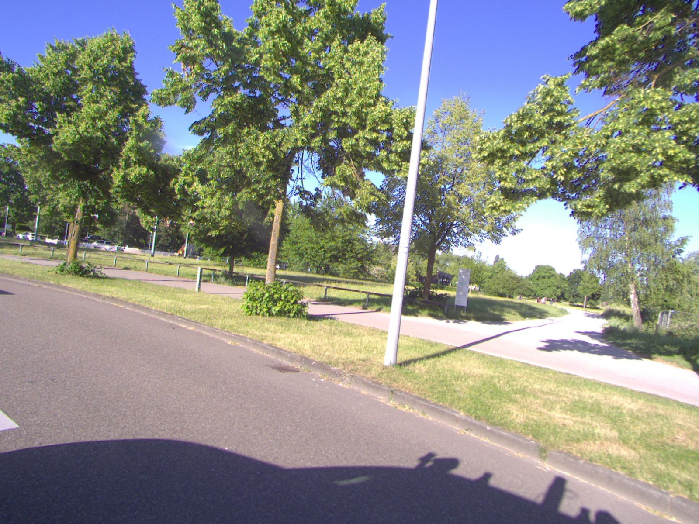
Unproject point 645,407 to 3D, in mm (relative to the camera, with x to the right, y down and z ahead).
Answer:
(4653, 2194, 6695)

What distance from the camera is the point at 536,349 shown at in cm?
1144

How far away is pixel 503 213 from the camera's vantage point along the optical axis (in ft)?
20.5

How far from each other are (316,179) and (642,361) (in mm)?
10323

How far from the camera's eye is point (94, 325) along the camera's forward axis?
798 cm

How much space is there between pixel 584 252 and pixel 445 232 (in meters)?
17.1

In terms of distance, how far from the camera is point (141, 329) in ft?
27.1

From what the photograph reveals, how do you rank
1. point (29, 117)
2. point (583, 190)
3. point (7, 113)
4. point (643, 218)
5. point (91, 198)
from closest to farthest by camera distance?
point (583, 190), point (7, 113), point (29, 117), point (91, 198), point (643, 218)

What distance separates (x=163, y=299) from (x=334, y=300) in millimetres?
7486

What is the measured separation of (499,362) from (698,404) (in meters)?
3.34

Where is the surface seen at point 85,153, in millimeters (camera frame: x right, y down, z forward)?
(-9390, -3708, 15472)

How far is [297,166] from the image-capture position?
1040 centimetres

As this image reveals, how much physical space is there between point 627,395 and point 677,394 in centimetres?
144

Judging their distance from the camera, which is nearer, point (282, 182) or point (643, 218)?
point (282, 182)

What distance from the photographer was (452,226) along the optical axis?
18.8 m

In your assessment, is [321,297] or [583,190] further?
[321,297]

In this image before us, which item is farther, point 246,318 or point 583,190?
point 246,318

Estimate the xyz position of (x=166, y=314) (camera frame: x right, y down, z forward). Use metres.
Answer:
(-4.18, 1.16, 9.84)

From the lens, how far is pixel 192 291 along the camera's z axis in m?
16.2

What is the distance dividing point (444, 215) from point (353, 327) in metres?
5.88

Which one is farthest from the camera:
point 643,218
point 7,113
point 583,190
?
point 643,218

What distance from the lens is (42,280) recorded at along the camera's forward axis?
13.7 metres

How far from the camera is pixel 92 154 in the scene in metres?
17.1
